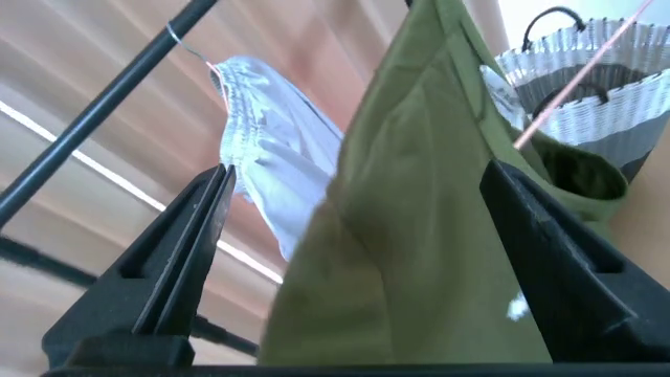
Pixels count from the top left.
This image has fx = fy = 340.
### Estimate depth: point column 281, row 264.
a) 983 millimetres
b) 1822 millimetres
a

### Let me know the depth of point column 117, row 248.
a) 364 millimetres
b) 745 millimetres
b

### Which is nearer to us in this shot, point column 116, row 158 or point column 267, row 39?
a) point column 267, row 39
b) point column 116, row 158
b

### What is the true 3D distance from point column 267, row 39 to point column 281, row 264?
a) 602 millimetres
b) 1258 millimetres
a

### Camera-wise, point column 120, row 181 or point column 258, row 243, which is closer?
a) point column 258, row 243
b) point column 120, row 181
b

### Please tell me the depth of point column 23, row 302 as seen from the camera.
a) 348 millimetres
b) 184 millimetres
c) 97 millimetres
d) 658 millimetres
d

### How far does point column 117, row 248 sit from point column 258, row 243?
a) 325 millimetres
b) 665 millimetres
a

